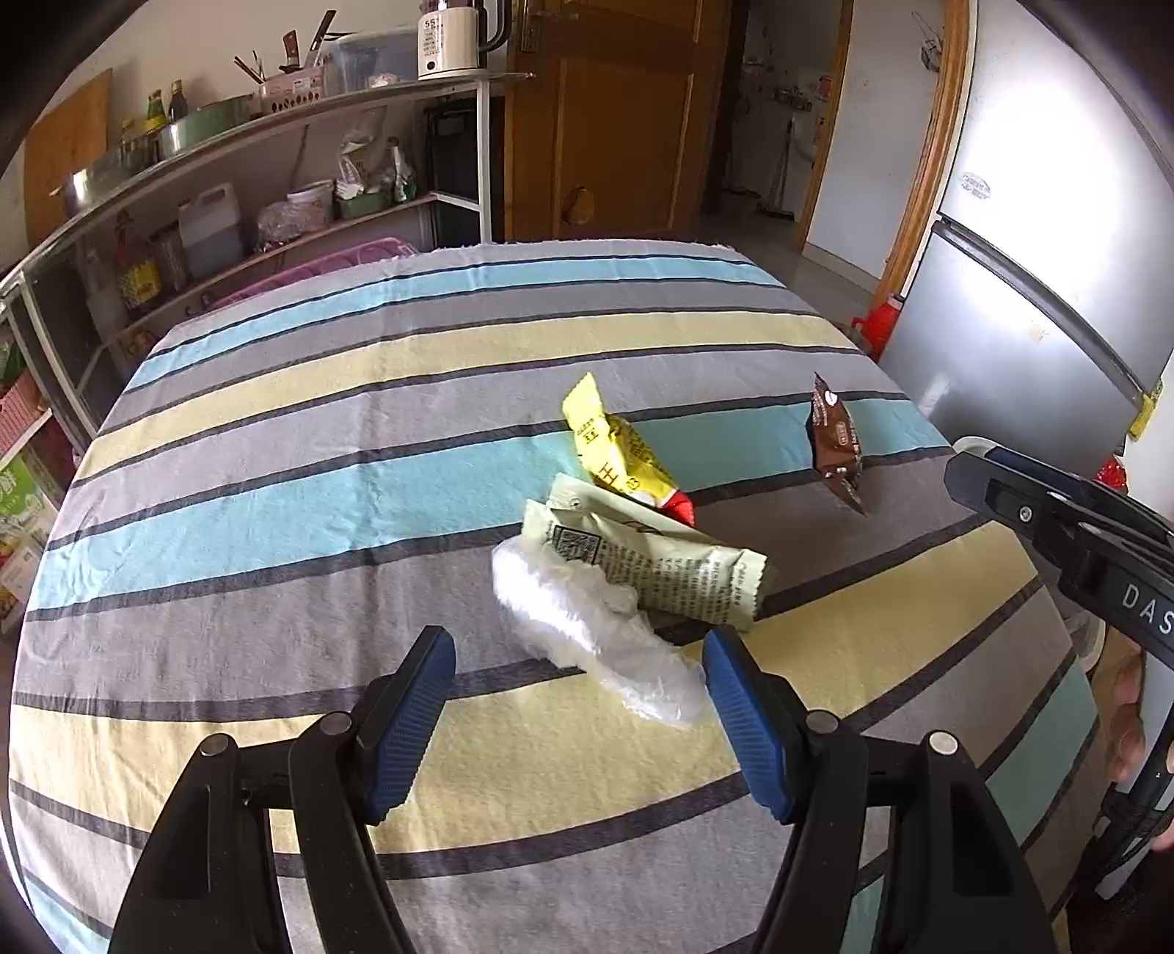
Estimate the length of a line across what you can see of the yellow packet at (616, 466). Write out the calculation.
True span ~ 2.1 cm
Edge pixels: (598, 481), (646, 444)
Apparent span = sqrt((646 - 598)**2 + (481 - 444)**2) = 61 px
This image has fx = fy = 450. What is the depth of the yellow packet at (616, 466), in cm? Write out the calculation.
Depth = focal length * true span / apparent span = 450 * 2.1 / 61 = 15.5 cm
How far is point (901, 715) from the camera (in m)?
0.12
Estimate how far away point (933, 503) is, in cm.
18.4
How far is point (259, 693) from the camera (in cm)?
11.2
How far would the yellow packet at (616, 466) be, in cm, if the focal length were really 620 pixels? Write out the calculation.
Depth = focal length * true span / apparent span = 620 * 2.1 / 61 = 21.3 cm
